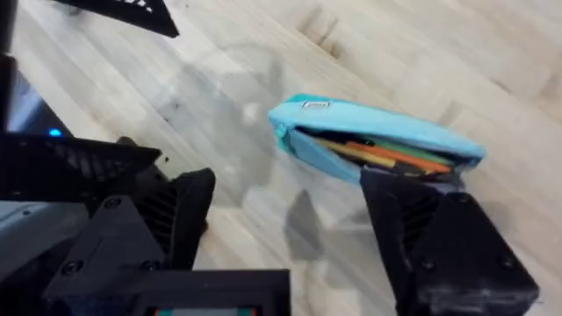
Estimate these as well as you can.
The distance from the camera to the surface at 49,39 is 57.8 cm.
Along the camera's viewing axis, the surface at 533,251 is 34.7 cm out.
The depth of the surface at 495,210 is 36.1 cm.
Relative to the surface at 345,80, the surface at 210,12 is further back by 6.9 cm.
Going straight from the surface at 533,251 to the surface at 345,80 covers 28.8 cm.
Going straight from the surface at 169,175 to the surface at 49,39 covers 36.2 cm.
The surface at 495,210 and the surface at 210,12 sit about 46.9 cm from each other.
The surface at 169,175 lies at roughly 47.9 cm from the camera.
